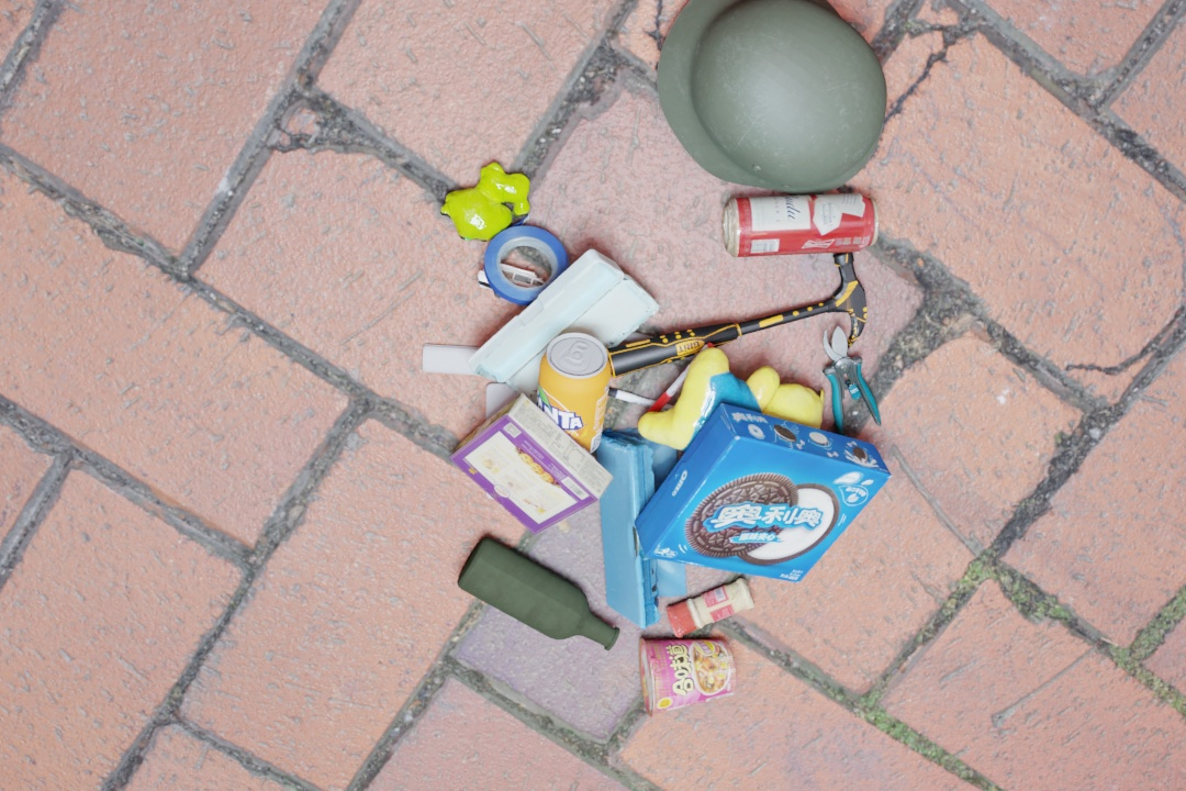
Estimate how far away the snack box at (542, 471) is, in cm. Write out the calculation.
Edge pixels: (482, 422), (580, 510)
True span ≈ 15.2 cm
Span in pixels = √((580 - 482)² + (510 - 422)²) = 132 px
Focal length ≈ 1010 px
Depth = focal length · true span / span in pixels = 1010 · 15.2 / 132 = 116.3 cm
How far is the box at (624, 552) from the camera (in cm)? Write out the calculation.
Edge pixels: (633, 430), (647, 627)
True span ≈ 24.2 cm
Span in pixels = √((647 - 633)² + (627 - 430)²) = 197 px
Depth = focal length · true span / span in pixels = 1010 · 24.2 / 197 = 124.1 cm
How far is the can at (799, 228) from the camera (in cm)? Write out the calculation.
Edge pixels: (723, 226), (877, 221)
True span ≈ 17.5 cm
Span in pixels = √((877 - 723)² + (226 - 221)²) = 154 px
Depth = focal length · true span / span in pixels = 1010 · 17.5 / 154 = 114.8 cm
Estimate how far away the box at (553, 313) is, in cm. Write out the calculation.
Edge pixels: (488, 378), (616, 263)
True span ≈ 19.6 cm
Span in pixels = √((616 - 488)² + (378 - 263)²) = 172 px
Depth = focal length · true span / span in pixels = 1010 · 19.6 / 172 = 115.1 cm
